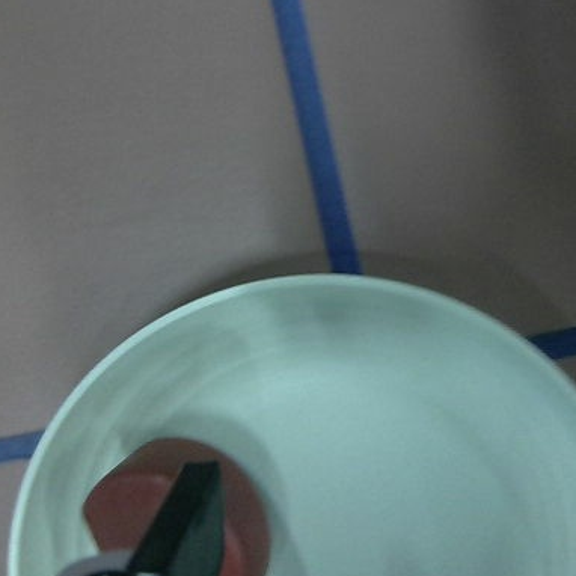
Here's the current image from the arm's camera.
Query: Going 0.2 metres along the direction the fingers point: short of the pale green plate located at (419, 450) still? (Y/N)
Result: N.
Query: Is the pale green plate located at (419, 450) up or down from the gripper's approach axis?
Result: Down.
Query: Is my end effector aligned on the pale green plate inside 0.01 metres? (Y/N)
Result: N.
